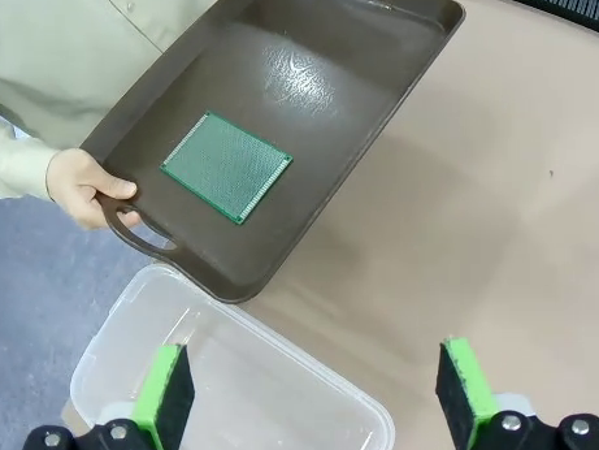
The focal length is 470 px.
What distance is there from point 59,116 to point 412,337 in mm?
568

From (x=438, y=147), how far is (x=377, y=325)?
241 millimetres

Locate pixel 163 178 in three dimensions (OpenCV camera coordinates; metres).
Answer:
(-0.149, -0.050, 0.497)

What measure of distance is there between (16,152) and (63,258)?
139.8 cm

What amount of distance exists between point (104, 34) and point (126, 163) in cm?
17.8

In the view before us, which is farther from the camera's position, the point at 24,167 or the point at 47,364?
the point at 47,364

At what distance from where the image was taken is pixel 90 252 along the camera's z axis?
1702mm

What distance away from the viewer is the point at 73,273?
66.44 inches

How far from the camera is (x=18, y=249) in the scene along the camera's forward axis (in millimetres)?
1811

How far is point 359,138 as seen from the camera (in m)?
0.448

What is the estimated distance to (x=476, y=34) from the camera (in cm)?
63.3

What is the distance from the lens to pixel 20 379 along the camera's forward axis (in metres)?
1.572

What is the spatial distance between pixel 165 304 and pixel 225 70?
28.6 centimetres

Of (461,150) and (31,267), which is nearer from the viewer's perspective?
(461,150)

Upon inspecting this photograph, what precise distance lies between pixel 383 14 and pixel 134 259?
139.4 centimetres

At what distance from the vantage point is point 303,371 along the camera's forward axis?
1.716ft

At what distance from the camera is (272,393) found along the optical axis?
52.2 centimetres

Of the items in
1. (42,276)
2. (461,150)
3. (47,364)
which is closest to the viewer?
(461,150)

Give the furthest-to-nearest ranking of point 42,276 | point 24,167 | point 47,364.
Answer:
point 42,276
point 47,364
point 24,167

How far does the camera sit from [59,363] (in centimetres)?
156.0

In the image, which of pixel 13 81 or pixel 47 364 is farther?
pixel 47 364

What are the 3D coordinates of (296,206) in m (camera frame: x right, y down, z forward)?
(-0.002, -0.018, 0.443)

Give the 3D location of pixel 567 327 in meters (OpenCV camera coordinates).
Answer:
(0.301, 0.118, 0.464)
